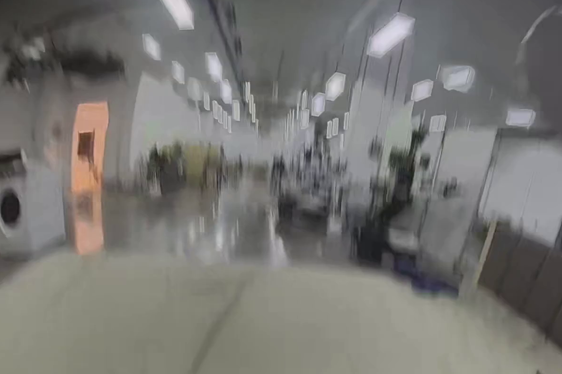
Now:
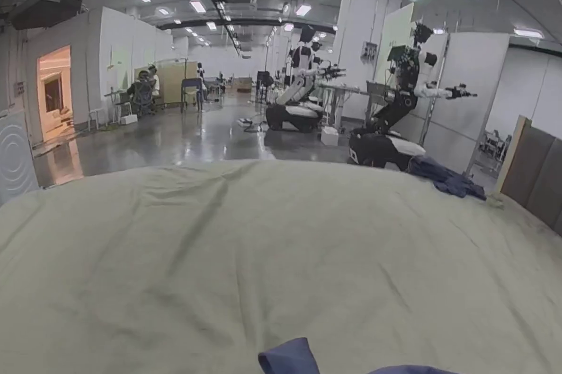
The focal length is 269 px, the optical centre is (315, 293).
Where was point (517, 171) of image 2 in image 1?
[490, 265]
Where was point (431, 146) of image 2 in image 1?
[426, 235]
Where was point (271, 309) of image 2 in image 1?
out of view
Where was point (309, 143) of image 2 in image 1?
[316, 231]
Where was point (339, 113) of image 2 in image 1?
[344, 206]
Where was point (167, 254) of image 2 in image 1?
[201, 342]
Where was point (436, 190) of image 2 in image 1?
[413, 292]
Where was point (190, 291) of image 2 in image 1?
[218, 371]
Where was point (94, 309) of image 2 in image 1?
[150, 372]
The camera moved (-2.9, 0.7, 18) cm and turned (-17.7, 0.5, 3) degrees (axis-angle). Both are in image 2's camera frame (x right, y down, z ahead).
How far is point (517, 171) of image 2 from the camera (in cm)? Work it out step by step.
Match in image 1: (490, 265)
Lens distortion: too large to triangulate
Depth ≈ 87.1 cm
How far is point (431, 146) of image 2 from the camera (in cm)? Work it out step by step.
Match in image 1: (426, 235)
Lens distortion: too large to triangulate
Depth ≈ 286.7 cm
